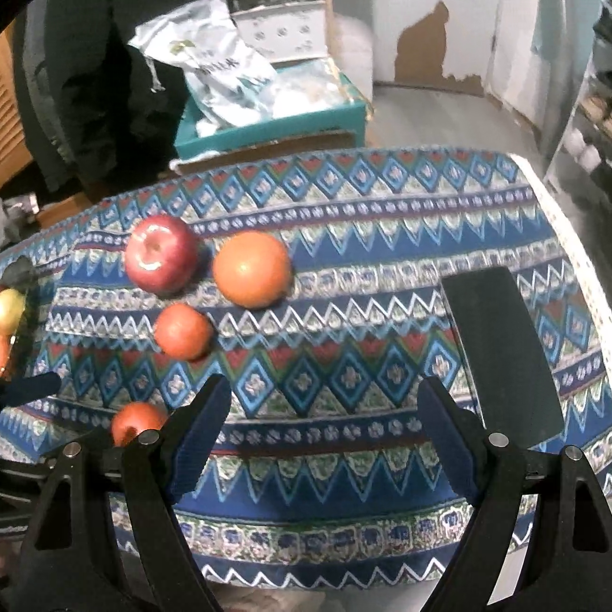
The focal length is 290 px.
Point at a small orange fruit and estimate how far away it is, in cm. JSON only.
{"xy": [253, 264], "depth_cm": 20.6}
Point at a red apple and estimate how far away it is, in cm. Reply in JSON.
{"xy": [161, 249], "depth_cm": 21.2}
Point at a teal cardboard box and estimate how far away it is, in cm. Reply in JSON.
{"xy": [349, 117], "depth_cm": 43.3}
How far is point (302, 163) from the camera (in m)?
0.29
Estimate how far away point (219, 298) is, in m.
0.25
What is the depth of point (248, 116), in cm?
45.3
